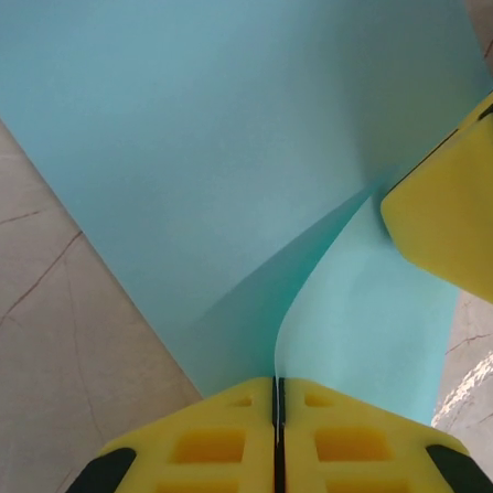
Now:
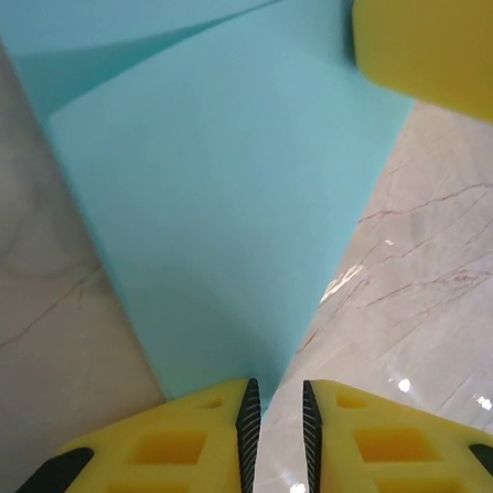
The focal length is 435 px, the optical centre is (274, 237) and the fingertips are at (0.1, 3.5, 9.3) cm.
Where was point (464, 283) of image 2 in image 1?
out of view
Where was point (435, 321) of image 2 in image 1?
out of view
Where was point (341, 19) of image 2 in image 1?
[376, 218]
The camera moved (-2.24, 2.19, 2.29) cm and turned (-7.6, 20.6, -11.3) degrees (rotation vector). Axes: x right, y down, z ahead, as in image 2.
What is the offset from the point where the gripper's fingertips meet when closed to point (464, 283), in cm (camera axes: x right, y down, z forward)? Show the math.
In image 1: out of view, so can't triangulate
Estimated depth: about 13.7 cm
Right of the camera = (x - centre x) * depth / focal length = (464 - 274) * 13.7 / 435 = 6.0 cm
Down from the camera = (y - centre y) * depth / focal length = (283 - 237) * 13.7 / 435 = 1.4 cm
From the fingertips = (right, down, depth) - fingertips = (6.0, 1.4, 13.7) - (0.1, 3.5, 9.3) = (5.9, -2.1, 4.4) cm
Between the fingers? no
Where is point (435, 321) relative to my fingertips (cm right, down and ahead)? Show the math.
In image 1: out of view, so can't triangulate
Estimated depth: about 13.3 cm
Right of the camera = (x - centre x) * depth / focal length = (435 - 274) * 13.3 / 435 = 4.9 cm
Down from the camera = (y - centre y) * depth / focal length = (321 - 237) * 13.3 / 435 = 2.6 cm
From the fingertips = (right, down, depth) - fingertips = (4.9, 2.6, 13.3) - (0.1, 3.5, 9.3) = (4.8, -0.9, 4.0) cm
Between the fingers? no
